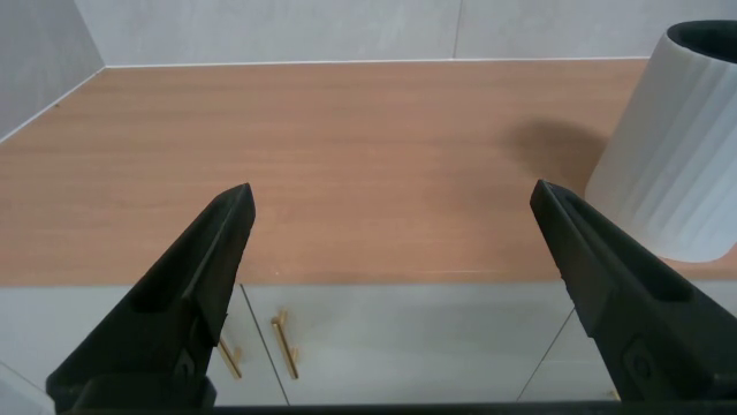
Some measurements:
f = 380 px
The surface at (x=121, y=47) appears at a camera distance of 774 mm.
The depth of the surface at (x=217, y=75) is 763 mm.
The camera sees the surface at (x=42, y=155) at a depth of 546 mm.
